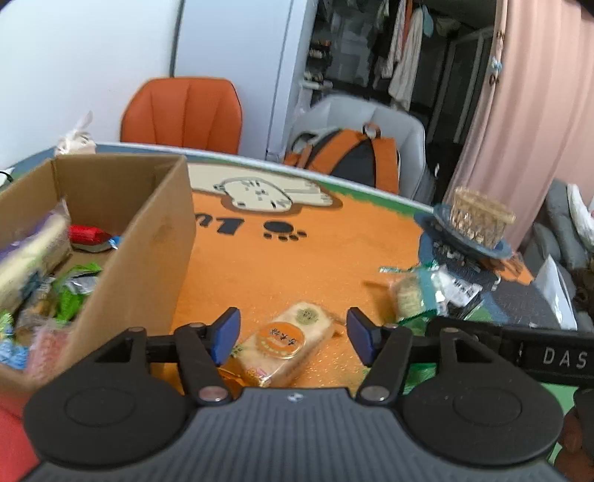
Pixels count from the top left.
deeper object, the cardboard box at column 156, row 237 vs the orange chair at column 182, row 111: The orange chair
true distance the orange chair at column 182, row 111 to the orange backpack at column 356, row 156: 68.6 centimetres
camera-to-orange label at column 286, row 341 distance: 17.6 centimetres
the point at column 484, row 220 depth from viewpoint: 34.0 centimetres
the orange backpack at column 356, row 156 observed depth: 76.8 centimetres
